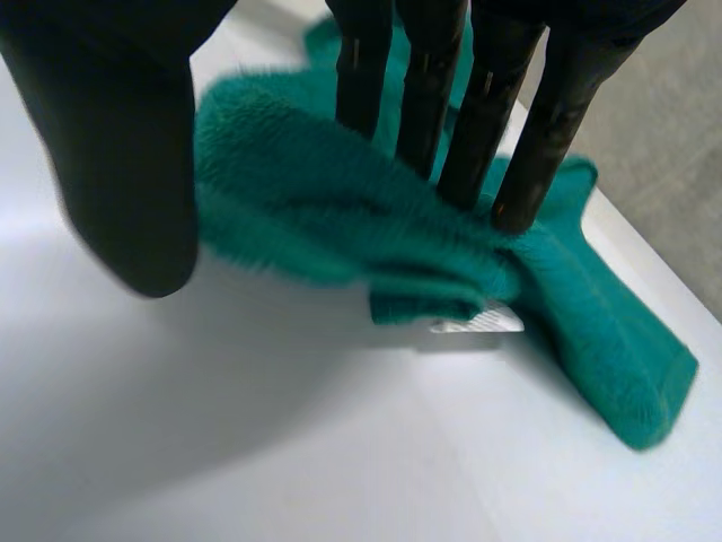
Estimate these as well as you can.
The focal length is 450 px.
Depth comparison of the spot at pixel <701, 188> and the spot at pixel <687, 488>: the farther is the spot at pixel <701, 188>.
The camera is separated from the spot at pixel <696, 106> by 20.9 inches.
Measured from the camera, the spot at pixel <246, 424> is 7.6 inches away.
Depth-wise, of the spot at pixel <419, 352> and the spot at pixel <216, 482>, the nearer is the spot at pixel <216, 482>.
The spot at pixel <656, 246> lies at roughly 22.3 inches from the camera.
